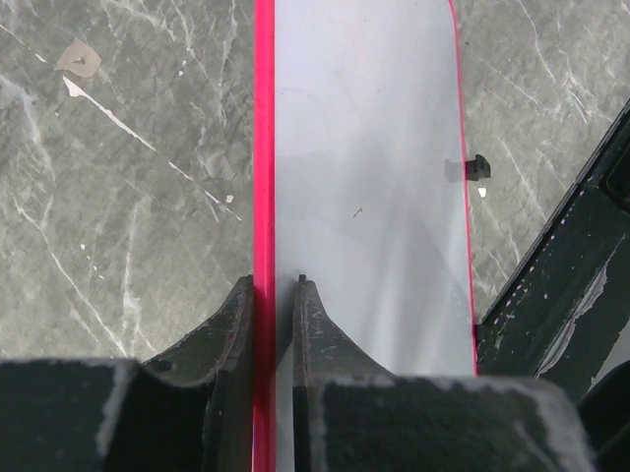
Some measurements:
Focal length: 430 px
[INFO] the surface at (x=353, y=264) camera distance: 19 cm.
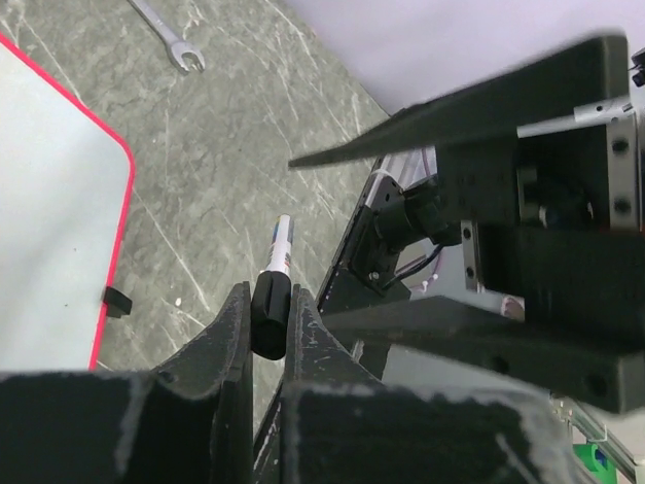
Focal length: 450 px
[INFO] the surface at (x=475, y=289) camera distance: 23 cm.
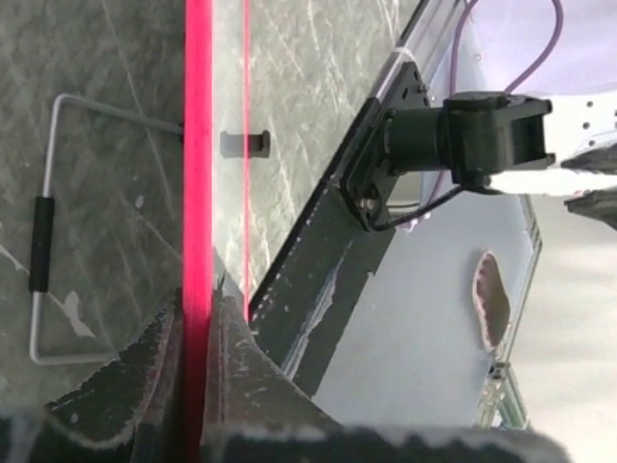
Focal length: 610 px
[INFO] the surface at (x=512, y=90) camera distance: 89 cm.
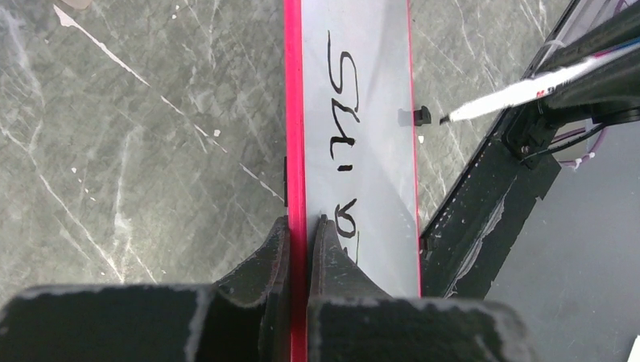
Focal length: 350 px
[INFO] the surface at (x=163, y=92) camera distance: 33 cm.
